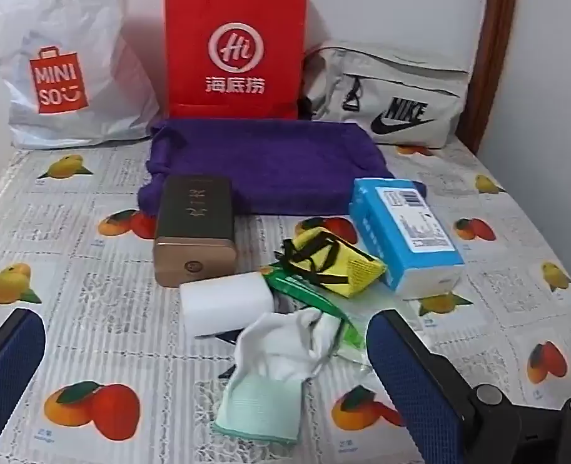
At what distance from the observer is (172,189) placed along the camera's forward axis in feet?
1.35

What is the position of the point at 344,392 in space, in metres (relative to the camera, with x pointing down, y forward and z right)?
(0.145, 0.328, 0.059)

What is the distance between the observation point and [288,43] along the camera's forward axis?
57.2cm

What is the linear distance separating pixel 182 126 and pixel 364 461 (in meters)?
0.54

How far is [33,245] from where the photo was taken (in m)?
0.38

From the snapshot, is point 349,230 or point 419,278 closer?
point 419,278

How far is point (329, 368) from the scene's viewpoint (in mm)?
346

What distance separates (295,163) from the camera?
600 mm

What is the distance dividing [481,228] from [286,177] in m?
0.32

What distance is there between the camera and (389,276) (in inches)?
16.32

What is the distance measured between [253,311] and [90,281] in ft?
0.59

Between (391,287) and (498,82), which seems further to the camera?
(498,82)

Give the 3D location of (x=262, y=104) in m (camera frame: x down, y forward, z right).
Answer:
(-0.218, 0.632, -0.034)

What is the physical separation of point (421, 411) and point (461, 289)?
41.4 cm

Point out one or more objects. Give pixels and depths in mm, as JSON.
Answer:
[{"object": "folded purple towel", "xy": [269, 163], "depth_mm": 590}, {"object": "bronze box", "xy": [194, 232], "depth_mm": 365}, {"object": "red paper bag", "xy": [235, 50], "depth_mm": 563}, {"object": "blue tissue pack", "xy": [407, 232], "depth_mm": 422}, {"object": "grey Nike pouch", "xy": [394, 100], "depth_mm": 656}, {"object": "white Miniso bag", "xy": [69, 63], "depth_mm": 435}]

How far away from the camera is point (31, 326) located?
8.7cm

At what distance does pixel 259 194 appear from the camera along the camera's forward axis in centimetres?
47.5

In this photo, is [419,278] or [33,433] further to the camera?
[419,278]
